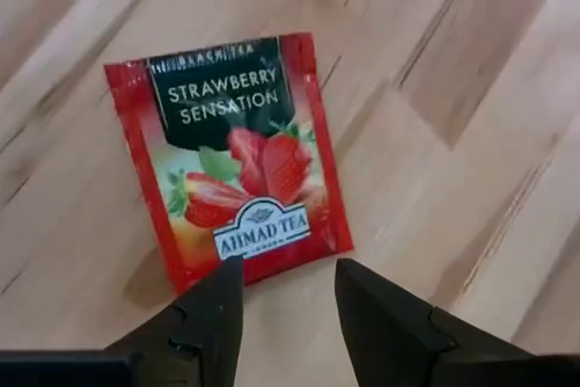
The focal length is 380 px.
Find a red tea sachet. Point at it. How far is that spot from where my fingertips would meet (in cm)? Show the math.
Where the fingertips would meet: pixel (298, 277), depth: about 11.0 cm
Red tea sachet: pixel (220, 110), depth: about 11.3 cm
Forward = object depth - fingertip depth = 11.3 - 11.0 = 0.3 cm
Right of the fingertips: about -2.3 cm
Down from the fingertips: about -5.0 cm
Distance = sqrt(forward^2 + right^2 + down^2) = sqrt(0.3^2 + (-2.3)^2 + (-5.0)^2) = 5.5 cm
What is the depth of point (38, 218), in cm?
10.6
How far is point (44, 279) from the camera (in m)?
0.107
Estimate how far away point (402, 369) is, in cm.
6.9
